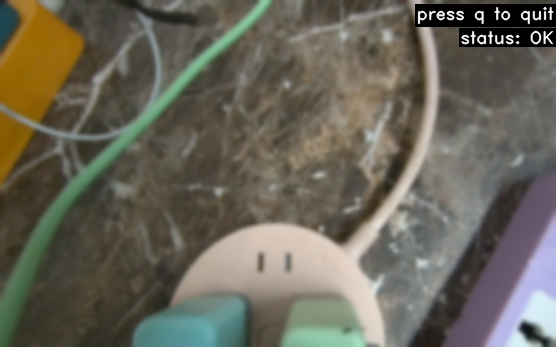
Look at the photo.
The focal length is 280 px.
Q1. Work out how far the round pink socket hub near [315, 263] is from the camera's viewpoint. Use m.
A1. 0.122 m.

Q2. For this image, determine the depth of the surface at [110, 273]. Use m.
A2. 0.174 m.

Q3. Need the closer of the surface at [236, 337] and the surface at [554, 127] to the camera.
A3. The surface at [236, 337].

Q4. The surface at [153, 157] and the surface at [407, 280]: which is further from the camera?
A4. The surface at [153, 157].

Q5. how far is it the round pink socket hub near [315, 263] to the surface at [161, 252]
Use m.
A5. 0.096 m.

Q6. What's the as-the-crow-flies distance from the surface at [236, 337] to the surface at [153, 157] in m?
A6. 0.119 m.

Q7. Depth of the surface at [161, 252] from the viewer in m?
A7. 0.171 m.

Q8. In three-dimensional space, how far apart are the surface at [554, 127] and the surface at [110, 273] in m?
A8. 0.268 m.

